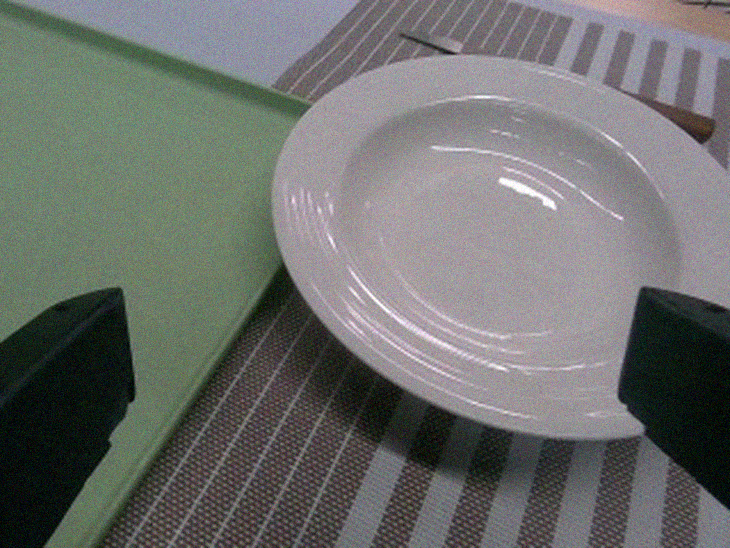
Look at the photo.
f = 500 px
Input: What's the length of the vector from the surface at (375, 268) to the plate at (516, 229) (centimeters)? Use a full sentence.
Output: As the crow flies, the surface at (375, 268) to the plate at (516, 229) is 7.8 cm.
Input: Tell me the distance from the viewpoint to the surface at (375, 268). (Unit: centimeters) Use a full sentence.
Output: From the look of it, the surface at (375, 268) is 22.0 cm from the camera.
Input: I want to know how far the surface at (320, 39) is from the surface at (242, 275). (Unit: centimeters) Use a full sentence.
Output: The straight-line distance between the surface at (320, 39) and the surface at (242, 275) is 20.3 cm.
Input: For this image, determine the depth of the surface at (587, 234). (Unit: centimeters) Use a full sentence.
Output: Along the camera's viewing axis, the surface at (587, 234) is 25.1 cm out.
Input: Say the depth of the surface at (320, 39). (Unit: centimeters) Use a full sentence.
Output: The picture puts the surface at (320, 39) at a depth of 34.4 cm.
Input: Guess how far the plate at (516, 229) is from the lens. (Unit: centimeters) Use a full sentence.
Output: The camera sees the plate at (516, 229) at a depth of 25.0 cm.
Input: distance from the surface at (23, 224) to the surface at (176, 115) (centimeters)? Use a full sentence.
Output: Measured point to point, the surface at (23, 224) and the surface at (176, 115) are 10.5 cm apart.
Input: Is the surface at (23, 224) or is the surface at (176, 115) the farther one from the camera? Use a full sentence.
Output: For the surface at (23, 224) versus the surface at (176, 115), the deeper object is the surface at (176, 115).
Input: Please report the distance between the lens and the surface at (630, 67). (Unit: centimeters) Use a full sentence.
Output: From the lens, the surface at (630, 67) is about 35.3 cm away.
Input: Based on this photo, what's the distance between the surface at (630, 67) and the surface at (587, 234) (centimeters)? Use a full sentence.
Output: The actual distance between the surface at (630, 67) and the surface at (587, 234) is close to 17.5 cm.
